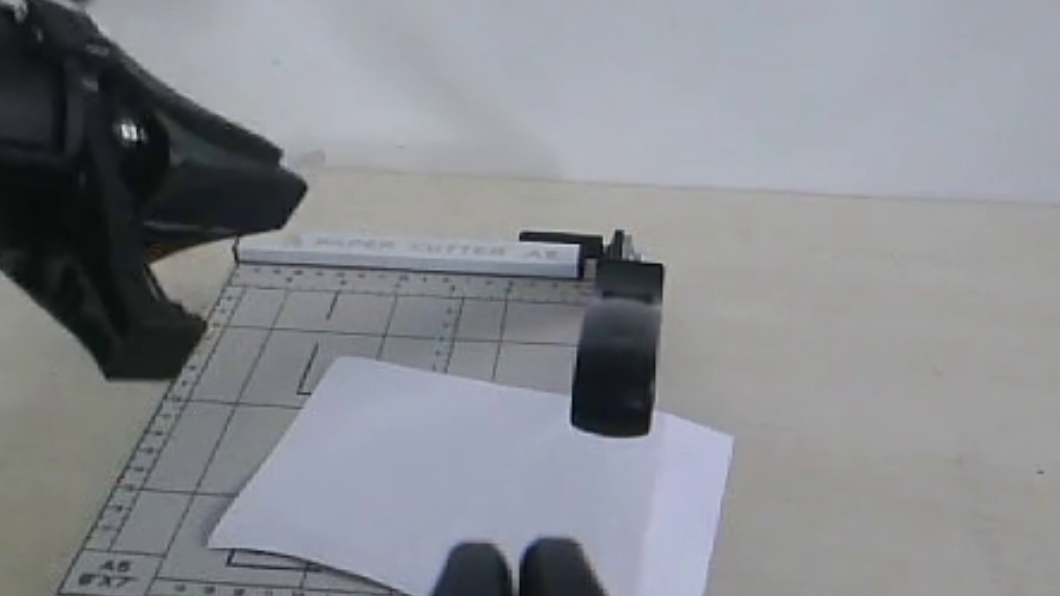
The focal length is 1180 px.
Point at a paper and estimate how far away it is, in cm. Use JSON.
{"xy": [400, 465], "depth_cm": 45.0}
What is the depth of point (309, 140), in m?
0.714
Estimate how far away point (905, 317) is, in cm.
58.7
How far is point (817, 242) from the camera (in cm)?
64.4
